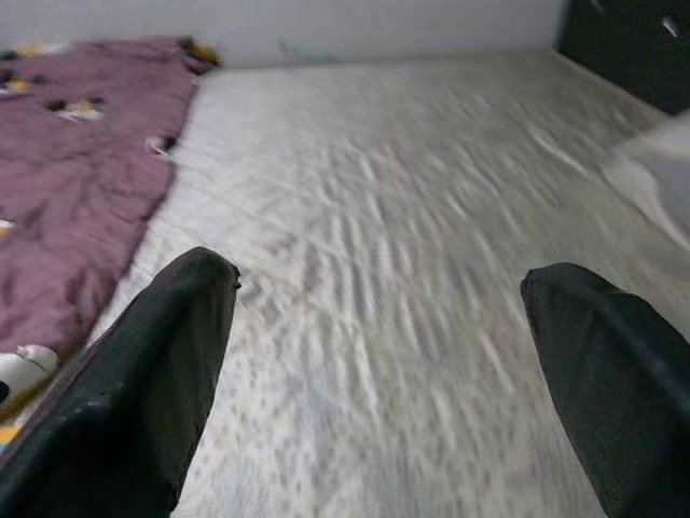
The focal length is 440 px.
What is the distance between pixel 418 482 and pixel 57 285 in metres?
0.490

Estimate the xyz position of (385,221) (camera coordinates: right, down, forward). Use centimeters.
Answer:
(6.2, -5.6, 70.6)

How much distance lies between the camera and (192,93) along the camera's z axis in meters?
1.146

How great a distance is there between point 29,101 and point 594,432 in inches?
52.09

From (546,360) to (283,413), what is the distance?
0.400 metres

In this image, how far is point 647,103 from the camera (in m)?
1.039

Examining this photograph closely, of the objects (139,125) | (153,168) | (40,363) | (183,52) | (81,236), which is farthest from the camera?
(183,52)

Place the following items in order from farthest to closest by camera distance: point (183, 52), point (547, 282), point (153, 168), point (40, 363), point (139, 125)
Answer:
point (183, 52)
point (139, 125)
point (153, 168)
point (40, 363)
point (547, 282)

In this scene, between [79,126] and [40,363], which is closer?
[40,363]

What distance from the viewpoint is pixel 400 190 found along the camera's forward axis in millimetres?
780

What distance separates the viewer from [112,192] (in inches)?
30.17

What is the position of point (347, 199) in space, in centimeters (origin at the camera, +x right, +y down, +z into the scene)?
(0.1, -10.0, 76.0)

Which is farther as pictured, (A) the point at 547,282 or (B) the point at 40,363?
(B) the point at 40,363

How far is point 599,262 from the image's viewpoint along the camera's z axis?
2.064 ft

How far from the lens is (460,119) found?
1015mm

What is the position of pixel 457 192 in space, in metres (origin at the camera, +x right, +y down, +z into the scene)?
(0.197, -0.113, 0.773)

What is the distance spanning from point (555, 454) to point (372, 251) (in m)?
0.345

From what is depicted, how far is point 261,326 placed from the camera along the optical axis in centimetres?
54.5

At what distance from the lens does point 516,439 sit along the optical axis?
0.426 metres

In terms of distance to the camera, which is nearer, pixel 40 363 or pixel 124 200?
pixel 40 363

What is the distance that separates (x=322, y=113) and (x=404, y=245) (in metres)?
0.526

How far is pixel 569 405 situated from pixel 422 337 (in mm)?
448

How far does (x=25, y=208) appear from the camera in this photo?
736 mm
